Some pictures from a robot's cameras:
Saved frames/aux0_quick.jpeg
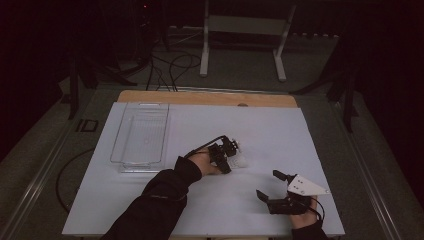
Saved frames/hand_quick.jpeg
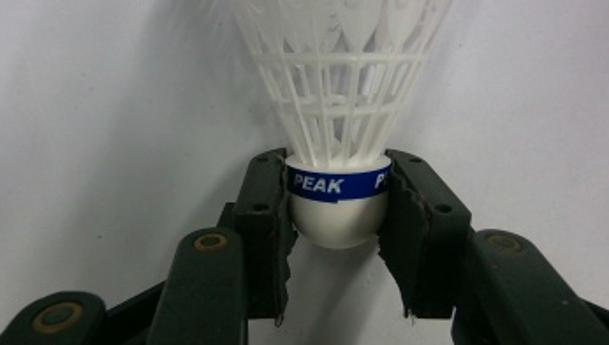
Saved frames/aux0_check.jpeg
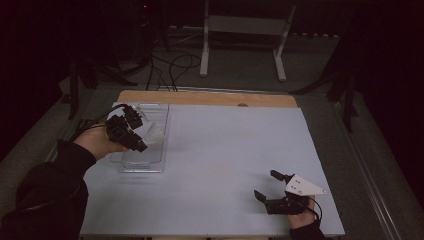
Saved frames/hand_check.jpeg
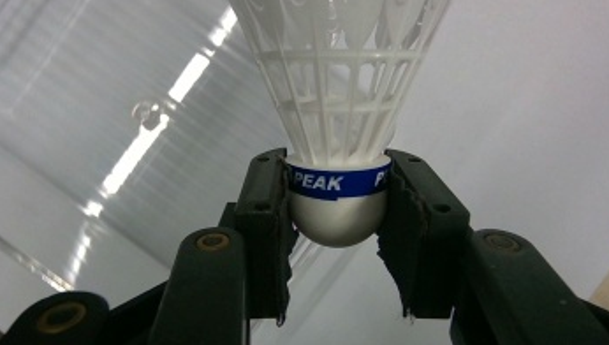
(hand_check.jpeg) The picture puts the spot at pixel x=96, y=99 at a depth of 243 mm.
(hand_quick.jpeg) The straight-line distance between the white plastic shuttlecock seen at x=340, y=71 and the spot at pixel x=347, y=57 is 4 mm.
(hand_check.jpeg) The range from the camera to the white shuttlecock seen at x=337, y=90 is 79 mm.
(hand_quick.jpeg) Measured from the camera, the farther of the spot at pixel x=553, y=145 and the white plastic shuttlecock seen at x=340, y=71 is the spot at pixel x=553, y=145.
